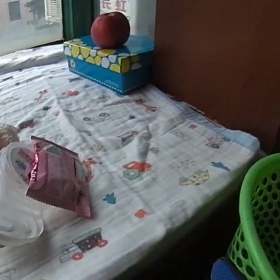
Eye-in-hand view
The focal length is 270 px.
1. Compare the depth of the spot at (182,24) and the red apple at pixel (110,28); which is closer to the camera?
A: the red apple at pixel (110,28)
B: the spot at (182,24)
B
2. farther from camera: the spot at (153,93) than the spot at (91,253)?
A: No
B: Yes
B
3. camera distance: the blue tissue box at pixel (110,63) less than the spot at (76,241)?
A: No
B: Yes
A
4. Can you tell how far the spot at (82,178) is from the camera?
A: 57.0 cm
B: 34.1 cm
B
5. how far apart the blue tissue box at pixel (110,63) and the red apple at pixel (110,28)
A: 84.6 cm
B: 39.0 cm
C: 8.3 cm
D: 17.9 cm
C
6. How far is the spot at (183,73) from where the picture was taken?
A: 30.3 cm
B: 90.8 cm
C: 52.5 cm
C
